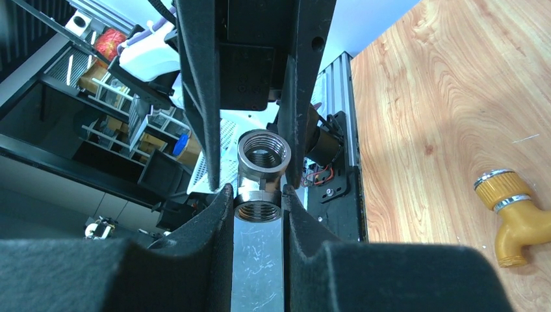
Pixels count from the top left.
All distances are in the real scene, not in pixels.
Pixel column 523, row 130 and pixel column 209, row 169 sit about 34 centimeters from each other.
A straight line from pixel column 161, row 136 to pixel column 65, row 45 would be 182 centimeters long.
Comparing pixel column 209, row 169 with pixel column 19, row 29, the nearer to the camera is pixel column 209, row 169.
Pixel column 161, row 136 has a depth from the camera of 445 centimeters.
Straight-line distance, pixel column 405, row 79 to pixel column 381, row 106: 6 centimeters.
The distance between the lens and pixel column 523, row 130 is 30 centimeters.
